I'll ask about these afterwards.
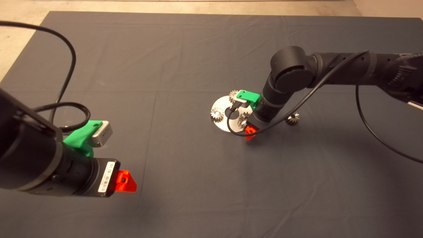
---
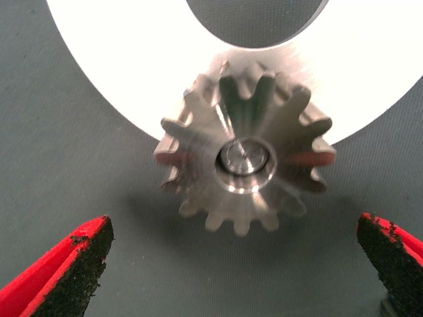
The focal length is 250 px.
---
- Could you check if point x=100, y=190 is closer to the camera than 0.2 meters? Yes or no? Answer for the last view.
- yes
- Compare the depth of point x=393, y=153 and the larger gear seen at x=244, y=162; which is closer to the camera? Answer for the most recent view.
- the larger gear seen at x=244, y=162
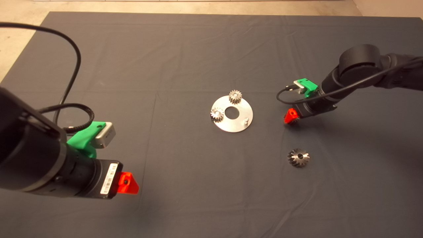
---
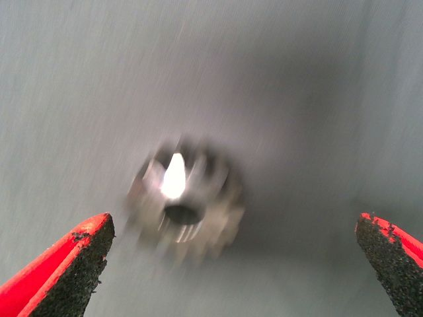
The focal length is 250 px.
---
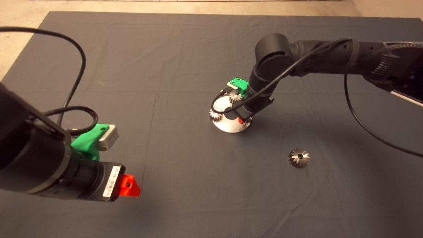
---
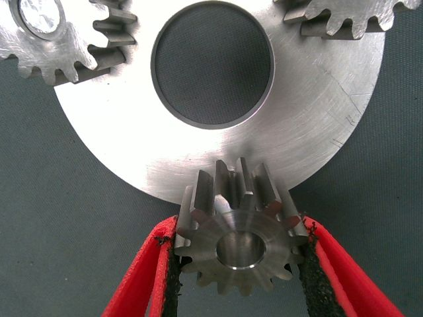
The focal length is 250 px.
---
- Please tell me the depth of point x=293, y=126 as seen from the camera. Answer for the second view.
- ~0.065 meters
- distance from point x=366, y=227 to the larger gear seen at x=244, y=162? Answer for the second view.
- ~0.053 meters
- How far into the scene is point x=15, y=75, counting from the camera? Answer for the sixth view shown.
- ~0.112 meters
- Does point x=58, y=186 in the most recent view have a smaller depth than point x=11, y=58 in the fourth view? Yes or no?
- no
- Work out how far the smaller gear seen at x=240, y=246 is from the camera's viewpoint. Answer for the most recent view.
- ~0.082 meters
